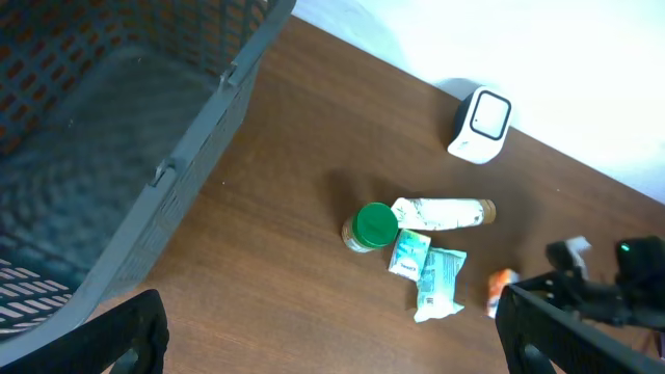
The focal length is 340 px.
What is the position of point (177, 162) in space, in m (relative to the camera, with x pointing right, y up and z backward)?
(-0.125, 0.020, -0.268)

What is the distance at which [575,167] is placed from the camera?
2.532 feet

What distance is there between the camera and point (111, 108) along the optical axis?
52.5 centimetres

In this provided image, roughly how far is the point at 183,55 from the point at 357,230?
15.91 inches

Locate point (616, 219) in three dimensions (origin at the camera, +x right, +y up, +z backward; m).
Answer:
(0.642, -0.072, -0.758)

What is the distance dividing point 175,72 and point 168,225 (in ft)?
0.97

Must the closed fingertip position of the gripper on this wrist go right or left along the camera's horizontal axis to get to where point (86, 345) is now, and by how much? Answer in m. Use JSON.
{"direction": "left", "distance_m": 0.050}

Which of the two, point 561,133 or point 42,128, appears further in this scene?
point 561,133

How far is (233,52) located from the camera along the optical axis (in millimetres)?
508

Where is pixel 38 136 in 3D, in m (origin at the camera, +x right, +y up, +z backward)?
(-0.429, 0.075, -0.484)

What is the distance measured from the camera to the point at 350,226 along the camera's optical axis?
1.733 feet

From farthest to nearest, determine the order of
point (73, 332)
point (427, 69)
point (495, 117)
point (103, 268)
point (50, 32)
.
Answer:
point (427, 69)
point (495, 117)
point (50, 32)
point (103, 268)
point (73, 332)

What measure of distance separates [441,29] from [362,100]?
0.19m

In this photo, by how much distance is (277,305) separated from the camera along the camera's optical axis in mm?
510

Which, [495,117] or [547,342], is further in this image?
[495,117]

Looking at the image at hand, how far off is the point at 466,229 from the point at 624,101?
0.38 meters

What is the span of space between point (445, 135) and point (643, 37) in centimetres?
33.3

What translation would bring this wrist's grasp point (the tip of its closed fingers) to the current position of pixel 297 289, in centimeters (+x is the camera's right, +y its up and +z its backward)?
(-5.6, -12.4, -43.0)

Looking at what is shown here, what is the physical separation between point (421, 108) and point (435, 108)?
0.04 m

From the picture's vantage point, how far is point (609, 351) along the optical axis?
61 mm

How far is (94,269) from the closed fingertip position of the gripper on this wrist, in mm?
206

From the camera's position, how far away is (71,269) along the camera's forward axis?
44.7cm

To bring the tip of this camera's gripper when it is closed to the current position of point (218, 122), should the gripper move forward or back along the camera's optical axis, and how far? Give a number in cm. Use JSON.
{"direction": "forward", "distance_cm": 20.0}

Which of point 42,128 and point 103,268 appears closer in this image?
point 103,268

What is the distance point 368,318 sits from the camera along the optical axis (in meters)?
0.54

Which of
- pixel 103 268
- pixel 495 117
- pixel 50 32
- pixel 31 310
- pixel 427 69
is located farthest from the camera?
pixel 427 69

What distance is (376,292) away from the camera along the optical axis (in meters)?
0.56
